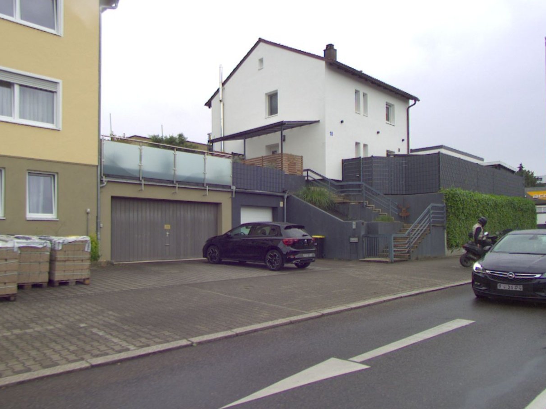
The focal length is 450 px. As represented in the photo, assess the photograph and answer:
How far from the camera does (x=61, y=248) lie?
8961mm

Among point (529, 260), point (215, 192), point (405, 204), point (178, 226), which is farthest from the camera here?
point (405, 204)

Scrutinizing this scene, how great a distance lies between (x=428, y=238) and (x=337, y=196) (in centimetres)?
440

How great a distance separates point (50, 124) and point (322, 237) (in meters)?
11.3

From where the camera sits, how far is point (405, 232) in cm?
2109

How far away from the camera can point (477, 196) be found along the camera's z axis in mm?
23046

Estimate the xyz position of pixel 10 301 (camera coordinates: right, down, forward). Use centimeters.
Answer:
(-452, 161, 722)

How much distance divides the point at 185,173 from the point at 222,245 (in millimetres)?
3291

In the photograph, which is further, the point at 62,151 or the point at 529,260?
the point at 62,151

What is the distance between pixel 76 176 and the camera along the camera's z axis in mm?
13244

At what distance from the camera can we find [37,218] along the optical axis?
12.3 m

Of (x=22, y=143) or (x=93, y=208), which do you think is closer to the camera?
(x=22, y=143)

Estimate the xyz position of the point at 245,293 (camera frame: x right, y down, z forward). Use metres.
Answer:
(-0.57, 1.76, 9.16)

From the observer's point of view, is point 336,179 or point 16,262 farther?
point 336,179

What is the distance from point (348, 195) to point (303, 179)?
2264 millimetres

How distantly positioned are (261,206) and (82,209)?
28.4 feet

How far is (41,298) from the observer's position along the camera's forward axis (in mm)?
7567

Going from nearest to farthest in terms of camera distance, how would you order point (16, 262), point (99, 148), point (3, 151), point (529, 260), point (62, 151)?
1. point (16, 262)
2. point (529, 260)
3. point (3, 151)
4. point (62, 151)
5. point (99, 148)

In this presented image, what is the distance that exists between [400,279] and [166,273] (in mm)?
6148

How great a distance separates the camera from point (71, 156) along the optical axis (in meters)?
13.1

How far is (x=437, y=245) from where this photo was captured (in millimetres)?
20554

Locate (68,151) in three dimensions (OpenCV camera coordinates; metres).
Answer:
(-6.22, -1.56, 13.06)

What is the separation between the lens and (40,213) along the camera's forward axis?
40.8ft
